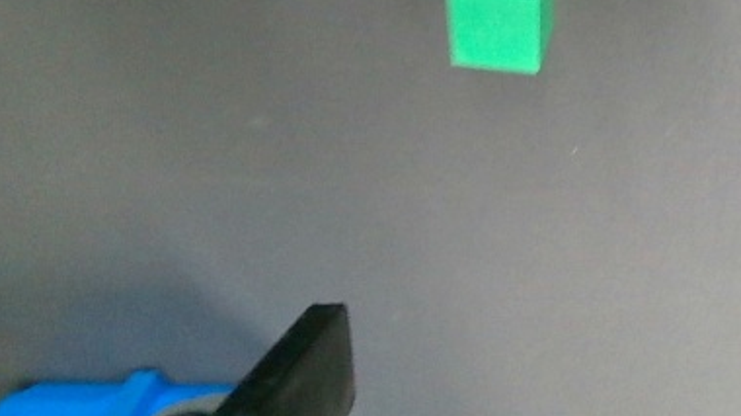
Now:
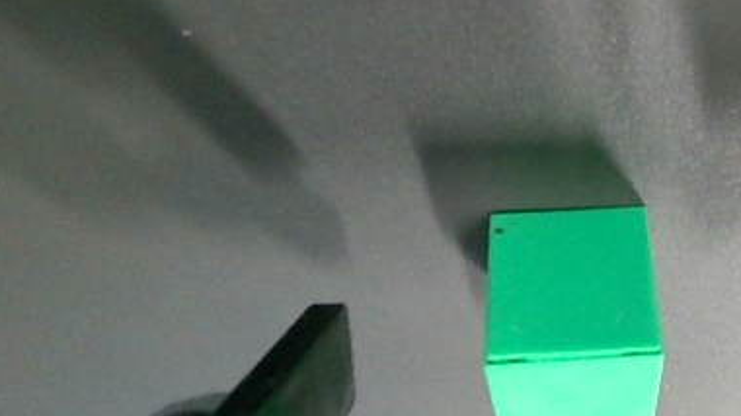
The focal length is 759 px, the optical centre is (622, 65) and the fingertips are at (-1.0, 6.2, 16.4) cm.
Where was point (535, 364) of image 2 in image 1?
out of view
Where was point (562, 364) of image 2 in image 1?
out of view
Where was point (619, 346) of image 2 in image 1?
out of view
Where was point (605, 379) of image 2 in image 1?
[509, 15]
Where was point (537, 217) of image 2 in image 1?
out of view
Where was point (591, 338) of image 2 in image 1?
out of view
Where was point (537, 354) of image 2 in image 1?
out of view
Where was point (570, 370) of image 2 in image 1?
[490, 0]
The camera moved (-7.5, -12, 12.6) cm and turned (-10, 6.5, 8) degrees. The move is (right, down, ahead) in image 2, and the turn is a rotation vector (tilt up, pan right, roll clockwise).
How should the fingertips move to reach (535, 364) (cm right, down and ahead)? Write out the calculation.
In image 1: out of view, so can't triangulate
Estimated depth ≈ 14.5 cm
Right of the camera = (x − centre x) × depth / focal length = (535 − 622) × 14.5 / 759 = -1.7 cm
Down from the camera = (y − centre y) × depth / focal length = (364 − 65) × 14.5 / 759 = 5.7 cm
Offset = (right, down, depth) − fingertips = (-1.7, 5.7, 14.5) − (-1.0, 6.2, 16.4) = (-0.7, -0.5, -1.9) cm
Between the fingers? yes
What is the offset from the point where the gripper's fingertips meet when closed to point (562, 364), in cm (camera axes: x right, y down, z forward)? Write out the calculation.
In image 1: out of view, so can't triangulate
Estimated depth ≈ 14.6 cm
Right of the camera = (x − centre x) × depth / focal length = (562 − 622) × 14.6 / 759 = -1.2 cm
Down from the camera = (y − centre y) × depth / focal length = (364 − 65) × 14.6 / 759 = 5.8 cm
Offset = (right, down, depth) − fingertips = (-1.2, 5.8, 14.6) − (-1.0, 6.2, 16.4) = (-0.2, -0.4, -1.8) cm
Between the fingers? yes
